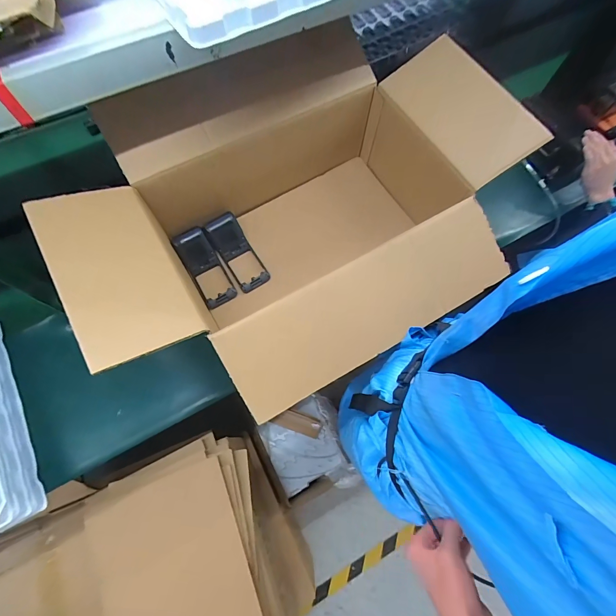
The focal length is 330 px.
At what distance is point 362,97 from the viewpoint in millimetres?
654

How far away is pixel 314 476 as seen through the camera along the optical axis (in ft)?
3.509

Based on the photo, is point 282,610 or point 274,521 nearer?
point 282,610

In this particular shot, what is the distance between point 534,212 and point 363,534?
4.169 feet

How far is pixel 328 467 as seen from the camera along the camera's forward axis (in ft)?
3.559

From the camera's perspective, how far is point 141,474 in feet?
2.567

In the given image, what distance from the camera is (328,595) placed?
1158 mm

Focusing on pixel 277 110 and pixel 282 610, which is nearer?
pixel 277 110

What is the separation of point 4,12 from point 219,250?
0.449m

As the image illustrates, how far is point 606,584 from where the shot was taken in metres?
0.166

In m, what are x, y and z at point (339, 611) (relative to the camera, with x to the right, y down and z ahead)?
(0.113, 1.088, 1.150)

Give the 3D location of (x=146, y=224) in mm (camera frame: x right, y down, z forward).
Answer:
(-278, -144, 558)

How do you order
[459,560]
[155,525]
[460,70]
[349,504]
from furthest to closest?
[349,504]
[155,525]
[460,70]
[459,560]

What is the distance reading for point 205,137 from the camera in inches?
24.30

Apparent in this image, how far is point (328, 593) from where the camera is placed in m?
1.165

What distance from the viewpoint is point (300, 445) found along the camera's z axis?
110.0cm

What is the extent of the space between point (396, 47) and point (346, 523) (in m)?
1.694

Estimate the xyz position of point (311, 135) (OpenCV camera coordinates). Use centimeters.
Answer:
(0.6, -37.3, 71.1)

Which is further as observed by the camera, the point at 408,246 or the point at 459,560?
the point at 408,246

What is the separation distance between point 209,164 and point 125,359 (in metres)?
0.425

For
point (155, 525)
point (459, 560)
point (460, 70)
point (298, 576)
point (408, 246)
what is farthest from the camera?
point (298, 576)

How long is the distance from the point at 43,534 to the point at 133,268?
2.541 feet

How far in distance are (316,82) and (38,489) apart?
95.1 cm
